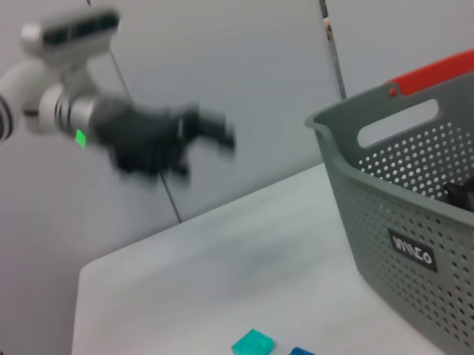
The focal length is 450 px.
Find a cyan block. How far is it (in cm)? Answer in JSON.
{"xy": [255, 343], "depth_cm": 45.7}
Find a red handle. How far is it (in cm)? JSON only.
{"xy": [452, 66], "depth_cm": 51.7}
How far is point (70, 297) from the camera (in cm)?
89.8
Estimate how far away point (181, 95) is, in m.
0.834
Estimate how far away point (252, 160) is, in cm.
90.2
